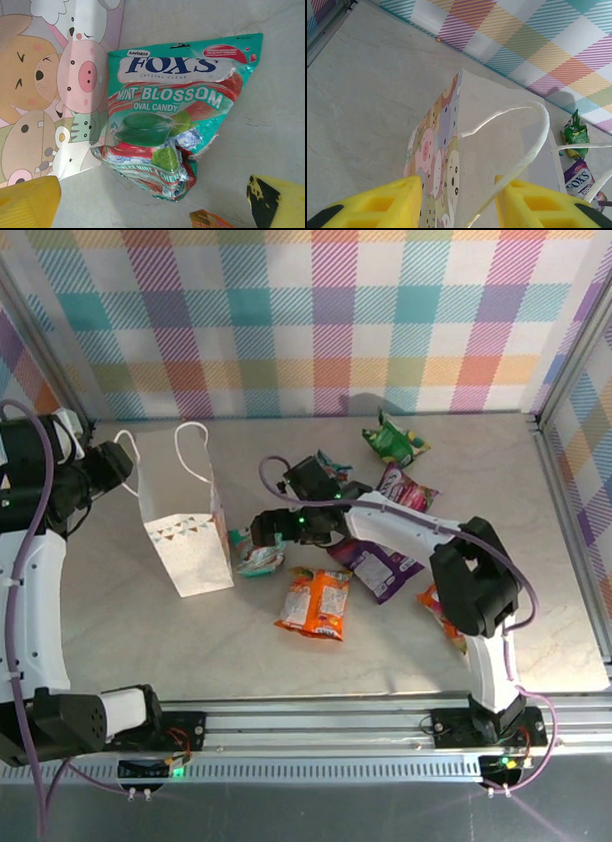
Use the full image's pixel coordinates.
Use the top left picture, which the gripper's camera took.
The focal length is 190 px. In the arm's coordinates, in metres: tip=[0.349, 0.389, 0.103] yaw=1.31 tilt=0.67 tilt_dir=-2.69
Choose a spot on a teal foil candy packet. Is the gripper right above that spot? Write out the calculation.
Teal foil candy packet: pixel (166, 118)
Going straight down, the gripper lands at: (172, 171)
Offset right in the picture ≈ -0.004 m
Offset up in the picture ≈ 0.033 m
Picture right, in the arm's axes = (cos(yaw), sin(yaw)) = (cos(1.31), sin(1.31)) = (0.258, 0.966)
Picture up, in the arm's axes = (-sin(yaw), cos(yaw)) = (-0.966, 0.258)
Move = offset right × picture right + offset up × picture up = -0.004 × (0.258, 0.966) + 0.033 × (-0.966, 0.258) = (-0.033, 0.005) m
Target = tip + move = (0.349, 0.389) + (-0.033, 0.005) = (0.316, 0.394) m
Length of the move = √((-0.033)² + 0.005²) = 0.033 m
Lined up (within 0.02 m)? 0.033 ≥ 0.02, so no
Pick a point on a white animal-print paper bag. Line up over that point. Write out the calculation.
White animal-print paper bag: pixel (57, 95)
Going straight down, the gripper lands at: (172, 171)
Offset right in the picture ≈ -0.095 m
Offset up in the picture ≈ 0.053 m
Picture right, in the arm's axes = (cos(yaw), sin(yaw)) = (cos(1.31), sin(1.31)) = (0.258, 0.966)
Picture up, in the arm's axes = (-sin(yaw), cos(yaw)) = (-0.966, 0.258)
Move = offset right × picture right + offset up × picture up = -0.095 × (0.258, 0.966) + 0.053 × (-0.966, 0.258) = (-0.076, -0.078) m
Target = tip + move = (0.349, 0.389) + (-0.076, -0.078) = (0.273, 0.311) m
Length of the move = √((-0.076)² + (-0.078)²) = 0.109 m
Lined up before moving (within 0.02 m)? 0.109 ≥ 0.02, so no
